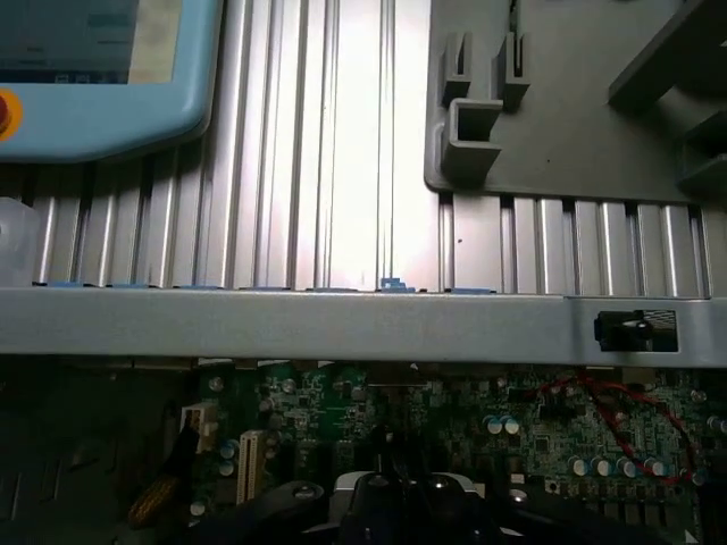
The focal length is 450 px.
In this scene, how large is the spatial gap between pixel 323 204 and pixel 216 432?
0.496 feet

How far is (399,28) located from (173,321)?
0.28 meters

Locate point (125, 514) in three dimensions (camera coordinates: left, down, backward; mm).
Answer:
(106, 106, -197)

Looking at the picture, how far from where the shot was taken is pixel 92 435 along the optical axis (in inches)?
6.82

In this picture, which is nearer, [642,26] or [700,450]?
[700,450]

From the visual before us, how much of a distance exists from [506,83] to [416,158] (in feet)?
0.23

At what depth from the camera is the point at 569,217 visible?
29.1 centimetres

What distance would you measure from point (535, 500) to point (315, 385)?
17.0 centimetres

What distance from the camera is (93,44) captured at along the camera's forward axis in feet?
0.91

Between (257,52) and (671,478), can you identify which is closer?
(671,478)

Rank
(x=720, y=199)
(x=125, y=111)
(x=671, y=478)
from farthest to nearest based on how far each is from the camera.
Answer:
(x=720, y=199) → (x=125, y=111) → (x=671, y=478)

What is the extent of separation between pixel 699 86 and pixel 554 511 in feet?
1.05

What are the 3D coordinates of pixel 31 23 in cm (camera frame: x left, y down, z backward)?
(21.1, -16.2, -28.2)

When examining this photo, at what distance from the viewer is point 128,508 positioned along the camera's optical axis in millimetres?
200

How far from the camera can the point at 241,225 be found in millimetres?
290

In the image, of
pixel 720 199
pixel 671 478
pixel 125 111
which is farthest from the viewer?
pixel 720 199

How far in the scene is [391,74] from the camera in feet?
1.00

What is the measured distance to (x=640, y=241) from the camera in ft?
0.93

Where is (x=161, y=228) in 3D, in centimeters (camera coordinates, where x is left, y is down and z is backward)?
(13.1, -3.2, -28.9)

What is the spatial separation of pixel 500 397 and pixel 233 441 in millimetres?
151

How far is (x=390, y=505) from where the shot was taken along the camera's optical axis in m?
0.10

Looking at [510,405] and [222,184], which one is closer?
[510,405]

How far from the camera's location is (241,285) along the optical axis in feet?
0.93
